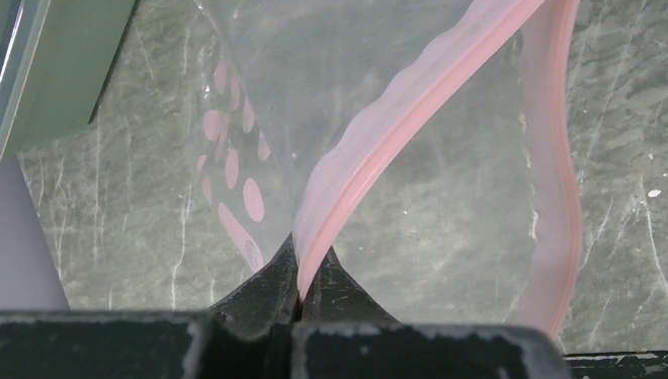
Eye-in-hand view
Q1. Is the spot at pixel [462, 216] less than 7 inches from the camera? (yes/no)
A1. no

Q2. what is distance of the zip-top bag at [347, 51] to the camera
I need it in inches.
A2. 14.1 inches

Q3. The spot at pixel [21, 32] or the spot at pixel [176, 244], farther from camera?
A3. the spot at pixel [176, 244]

